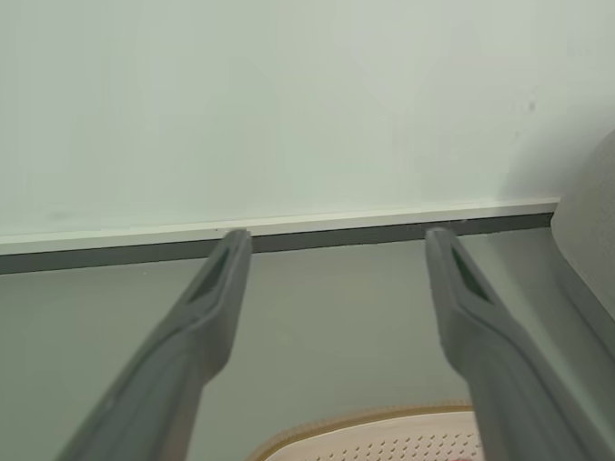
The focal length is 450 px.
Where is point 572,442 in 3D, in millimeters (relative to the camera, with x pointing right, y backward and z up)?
(38, -60, -30)

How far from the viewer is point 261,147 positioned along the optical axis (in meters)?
0.596

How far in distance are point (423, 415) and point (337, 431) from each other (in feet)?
0.260

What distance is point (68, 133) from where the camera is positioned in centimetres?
54.5

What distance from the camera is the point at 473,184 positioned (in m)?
0.692

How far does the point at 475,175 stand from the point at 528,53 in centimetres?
19.3

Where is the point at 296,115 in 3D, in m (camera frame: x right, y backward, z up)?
(-0.013, -0.572, 0.150)

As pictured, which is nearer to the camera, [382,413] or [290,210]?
[382,413]

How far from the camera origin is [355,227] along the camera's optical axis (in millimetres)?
707

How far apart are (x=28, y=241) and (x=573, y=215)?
74.7 cm

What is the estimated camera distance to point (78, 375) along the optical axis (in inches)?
21.99

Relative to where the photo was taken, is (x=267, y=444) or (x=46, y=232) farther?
(x=46, y=232)

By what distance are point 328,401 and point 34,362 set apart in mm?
374

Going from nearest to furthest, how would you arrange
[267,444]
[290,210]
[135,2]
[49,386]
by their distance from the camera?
[267,444] < [135,2] < [49,386] < [290,210]

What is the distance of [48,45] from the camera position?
47.7cm

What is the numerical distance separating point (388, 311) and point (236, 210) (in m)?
0.268

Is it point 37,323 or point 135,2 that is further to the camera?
point 37,323

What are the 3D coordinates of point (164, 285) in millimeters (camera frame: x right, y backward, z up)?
(-209, -664, -81)

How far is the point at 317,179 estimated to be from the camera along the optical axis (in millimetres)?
642

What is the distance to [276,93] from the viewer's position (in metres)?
0.549

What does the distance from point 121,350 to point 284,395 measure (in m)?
0.221

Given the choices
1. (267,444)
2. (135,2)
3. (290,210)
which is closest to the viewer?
(267,444)

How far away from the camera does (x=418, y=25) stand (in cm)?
51.8
